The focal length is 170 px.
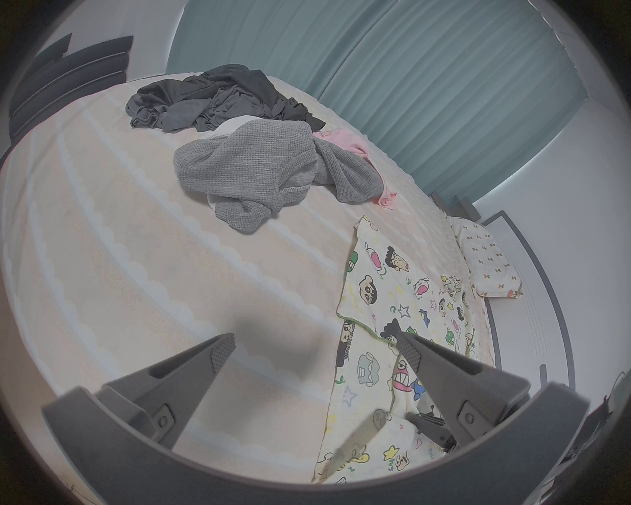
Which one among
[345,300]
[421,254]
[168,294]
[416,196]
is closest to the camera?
[168,294]

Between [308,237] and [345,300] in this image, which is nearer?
[345,300]

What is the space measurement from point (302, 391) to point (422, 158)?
5.367ft

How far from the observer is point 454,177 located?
3.960ft

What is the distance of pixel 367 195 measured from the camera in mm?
357

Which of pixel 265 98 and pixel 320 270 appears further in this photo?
pixel 265 98

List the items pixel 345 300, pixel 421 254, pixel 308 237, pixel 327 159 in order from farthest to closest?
1. pixel 421 254
2. pixel 327 159
3. pixel 308 237
4. pixel 345 300

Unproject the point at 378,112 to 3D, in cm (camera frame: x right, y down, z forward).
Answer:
(46.8, -103.3, 98.8)

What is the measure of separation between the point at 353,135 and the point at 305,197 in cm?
25.0

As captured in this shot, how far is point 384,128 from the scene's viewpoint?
3.486 ft

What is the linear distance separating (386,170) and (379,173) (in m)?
0.50

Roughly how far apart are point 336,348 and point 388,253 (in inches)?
8.20

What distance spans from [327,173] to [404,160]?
1.31 meters

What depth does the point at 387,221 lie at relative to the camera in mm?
424

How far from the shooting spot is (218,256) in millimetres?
165

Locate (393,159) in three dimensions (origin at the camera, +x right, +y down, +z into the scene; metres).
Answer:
(0.651, -0.774, 1.234)

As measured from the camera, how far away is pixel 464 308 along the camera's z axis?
1.370ft

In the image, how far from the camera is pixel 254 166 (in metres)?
0.18

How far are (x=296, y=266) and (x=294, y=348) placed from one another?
0.319ft

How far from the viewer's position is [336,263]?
0.25 meters

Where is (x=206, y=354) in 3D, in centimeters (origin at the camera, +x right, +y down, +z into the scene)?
(-5.1, 4.7, 6.4)

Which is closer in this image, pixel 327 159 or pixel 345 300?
pixel 345 300

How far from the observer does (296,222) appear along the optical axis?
0.830ft
